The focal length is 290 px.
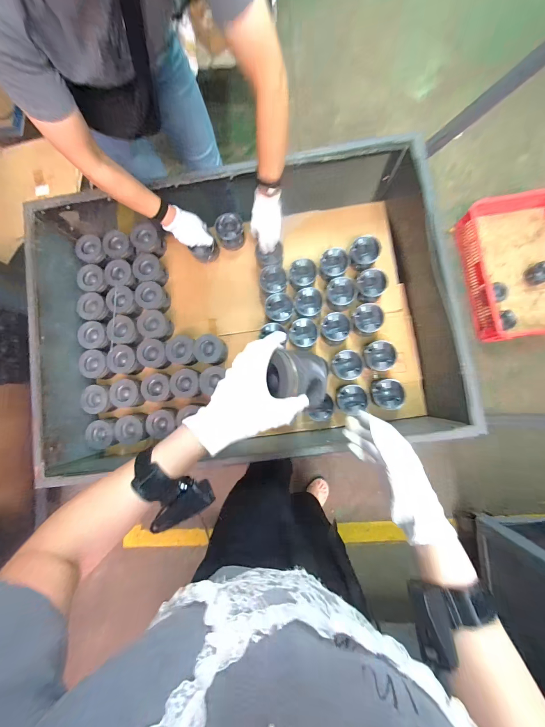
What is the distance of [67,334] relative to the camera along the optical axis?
84.8 centimetres

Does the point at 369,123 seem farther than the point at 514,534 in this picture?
Yes

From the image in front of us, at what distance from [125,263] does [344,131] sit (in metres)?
1.355

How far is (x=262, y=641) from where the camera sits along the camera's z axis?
0.212 metres

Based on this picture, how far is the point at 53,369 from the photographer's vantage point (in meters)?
0.805

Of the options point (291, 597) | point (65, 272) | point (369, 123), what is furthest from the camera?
point (369, 123)

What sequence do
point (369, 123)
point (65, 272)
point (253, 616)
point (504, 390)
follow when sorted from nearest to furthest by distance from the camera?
point (253, 616), point (65, 272), point (504, 390), point (369, 123)

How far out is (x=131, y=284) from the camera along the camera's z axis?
92.2 centimetres

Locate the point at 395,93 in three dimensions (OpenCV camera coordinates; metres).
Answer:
(0.589, -1.294, 1.393)

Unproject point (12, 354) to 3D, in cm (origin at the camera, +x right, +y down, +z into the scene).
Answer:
(-109.2, -3.9, 122.1)

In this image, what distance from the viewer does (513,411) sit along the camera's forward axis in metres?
1.310

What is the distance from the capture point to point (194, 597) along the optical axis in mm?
240

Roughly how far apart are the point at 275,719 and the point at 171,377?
2.618 feet

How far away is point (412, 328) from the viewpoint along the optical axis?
0.909 m

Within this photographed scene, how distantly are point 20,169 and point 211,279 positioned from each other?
124.0 centimetres

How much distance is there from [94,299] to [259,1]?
2.661ft

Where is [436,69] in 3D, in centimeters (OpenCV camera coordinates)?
(84.6, -152.1, 150.5)

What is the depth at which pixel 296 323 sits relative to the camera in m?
0.895

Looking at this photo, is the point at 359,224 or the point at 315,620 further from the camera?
the point at 359,224

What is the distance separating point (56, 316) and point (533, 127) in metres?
1.957

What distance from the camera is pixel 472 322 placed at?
4.475ft

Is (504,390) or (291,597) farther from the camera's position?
(504,390)

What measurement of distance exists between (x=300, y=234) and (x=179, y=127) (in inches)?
18.04
